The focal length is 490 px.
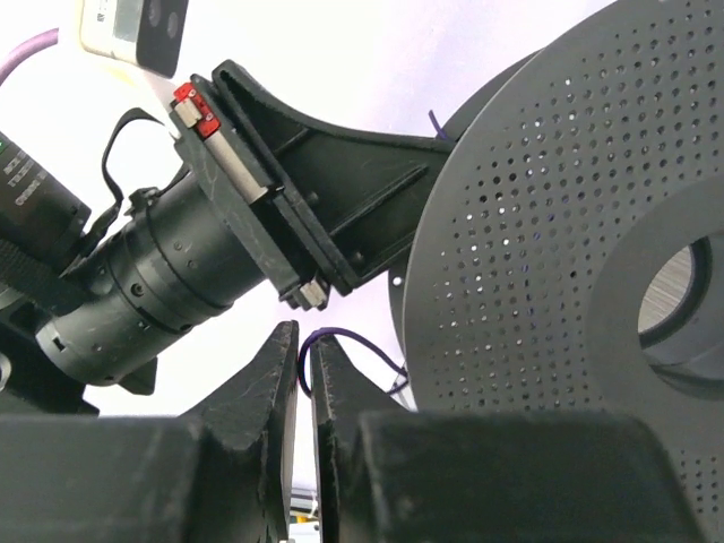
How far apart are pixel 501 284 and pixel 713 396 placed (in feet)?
0.260

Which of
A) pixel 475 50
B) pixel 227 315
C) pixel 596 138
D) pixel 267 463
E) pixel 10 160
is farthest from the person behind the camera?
pixel 227 315

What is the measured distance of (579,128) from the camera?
0.141 metres

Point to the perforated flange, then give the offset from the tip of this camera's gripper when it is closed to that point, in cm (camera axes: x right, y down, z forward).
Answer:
(542, 260), offset (7.1, -2.3, 0.1)

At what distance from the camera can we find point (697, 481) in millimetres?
171

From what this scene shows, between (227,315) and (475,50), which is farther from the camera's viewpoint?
(227,315)

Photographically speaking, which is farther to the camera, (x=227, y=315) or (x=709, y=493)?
(x=227, y=315)

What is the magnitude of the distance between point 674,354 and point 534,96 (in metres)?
0.109

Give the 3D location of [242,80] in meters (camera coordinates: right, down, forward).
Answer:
(-0.045, -0.071, 0.180)

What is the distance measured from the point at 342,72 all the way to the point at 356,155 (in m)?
0.414

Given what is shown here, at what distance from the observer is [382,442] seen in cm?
3.7

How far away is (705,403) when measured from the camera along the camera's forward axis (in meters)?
0.163

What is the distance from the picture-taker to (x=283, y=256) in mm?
177

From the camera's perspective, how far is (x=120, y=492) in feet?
0.097

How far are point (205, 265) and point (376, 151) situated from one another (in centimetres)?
8.2

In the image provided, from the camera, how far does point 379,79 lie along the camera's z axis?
1.899 feet

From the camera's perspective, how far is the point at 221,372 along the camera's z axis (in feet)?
2.240

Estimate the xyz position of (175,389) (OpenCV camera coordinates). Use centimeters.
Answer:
(-26.8, 17.0, 67.7)
